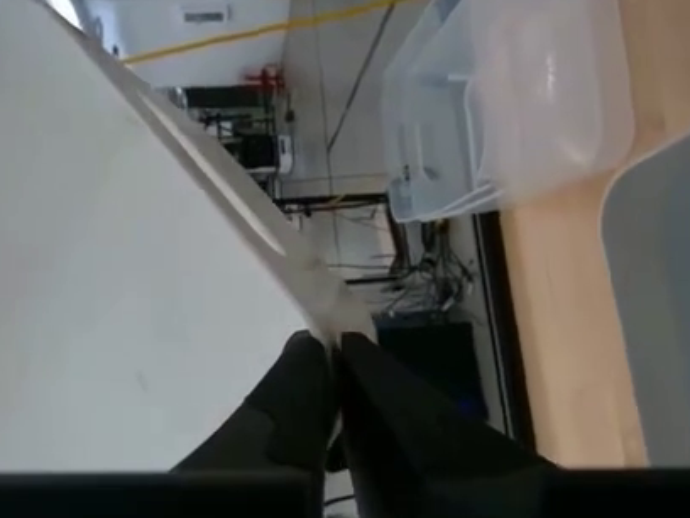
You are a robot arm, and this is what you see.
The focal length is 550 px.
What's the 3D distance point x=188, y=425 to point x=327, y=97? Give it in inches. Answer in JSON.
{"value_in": 180.3}
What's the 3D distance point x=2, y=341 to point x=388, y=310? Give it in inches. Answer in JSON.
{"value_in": 108.7}
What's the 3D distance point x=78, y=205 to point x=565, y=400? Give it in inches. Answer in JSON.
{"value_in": 16.3}
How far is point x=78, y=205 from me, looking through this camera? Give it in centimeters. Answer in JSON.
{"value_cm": 13.4}
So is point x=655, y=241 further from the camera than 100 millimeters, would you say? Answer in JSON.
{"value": true}
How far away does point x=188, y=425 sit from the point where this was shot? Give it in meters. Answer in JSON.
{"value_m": 0.139}
